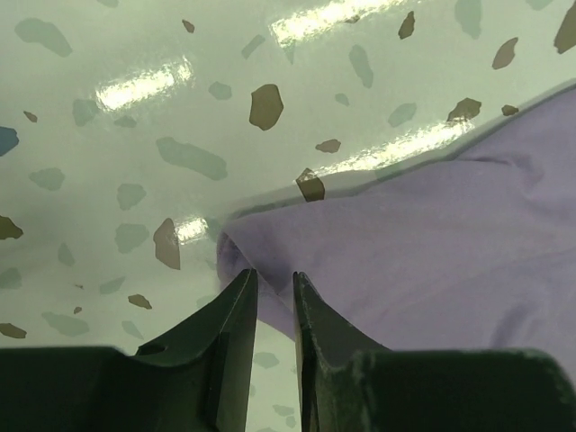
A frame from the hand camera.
<question>which one closer to camera, the point at (338, 309) or the point at (133, 117)? Reply in plain English.</question>
<answer>I'd say the point at (133, 117).</answer>
<question>Tell me the distance from the viewpoint to the point at (36, 116). [cm] Reply in plain English.</question>
<answer>About 13.8 centimeters from the camera.</answer>
<question>Can you tell how far the point at (63, 332) is from the camera? [cm] Reply in plain English.</question>
<answer>Somewhere near 18.0 centimeters.</answer>
<question>How far off is the point at (267, 212) from whoever took this picture? [cm] Reply in plain English.</question>
<answer>Close to 16.4 centimeters.</answer>
